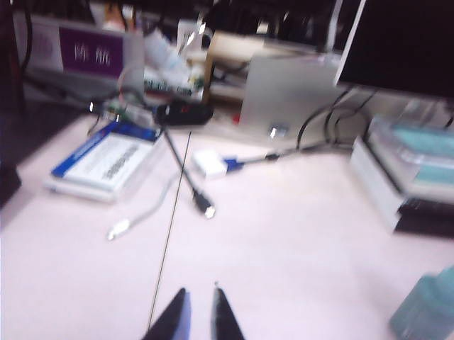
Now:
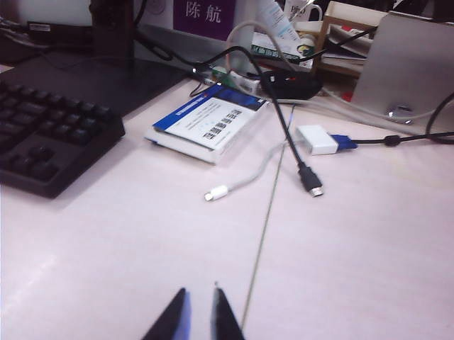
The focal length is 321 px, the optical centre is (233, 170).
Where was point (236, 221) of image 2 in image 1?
[138, 253]
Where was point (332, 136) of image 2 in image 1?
[222, 161]
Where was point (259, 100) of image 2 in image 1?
[156, 134]
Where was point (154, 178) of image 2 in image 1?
[56, 226]
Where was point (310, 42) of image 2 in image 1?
[200, 71]
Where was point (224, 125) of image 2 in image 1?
[122, 164]
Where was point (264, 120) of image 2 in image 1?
[161, 152]
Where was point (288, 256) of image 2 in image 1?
[184, 276]
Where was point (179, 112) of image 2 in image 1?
[77, 156]
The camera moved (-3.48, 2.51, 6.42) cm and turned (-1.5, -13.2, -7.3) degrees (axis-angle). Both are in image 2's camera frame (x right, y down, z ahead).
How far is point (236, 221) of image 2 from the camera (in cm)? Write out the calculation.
Match in image 1: (138, 253)
Lens distortion: small
With the camera's turn undone = (138, 253) rotated by (1.5, 13.2, 7.3) degrees = (206, 233)
Parallax in x = 206 - 236 = -30 px
Pixels from centre = 206 - 233 = -27 px
Depth = (focal length * move right - pixels from centre * move ahead) / parallax = (321 * (-3.48) - (-27) * 6.42) / (-30) = (-1117.08 - (-173.34)) / (-30) = -943.74 / (-30) = 31.5 cm
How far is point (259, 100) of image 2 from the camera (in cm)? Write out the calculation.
Match in image 1: (156, 134)
Lens distortion: small
With the camera's turn undone = (156, 134) rotated by (1.5, 13.2, 7.3) degrees = (237, 122)
Parallax in x = 237 - 259 = -22 px
Pixels from centre = 237 - 233 = 4 px
Depth = (focal length * move right - pixels from centre * move ahead) / parallax = (321 * (-3.48) - 4 * 6.42) / (-22) = (-1117.08 - 25.68) / (-22) = -1142.76 / (-22) = 51.9 cm
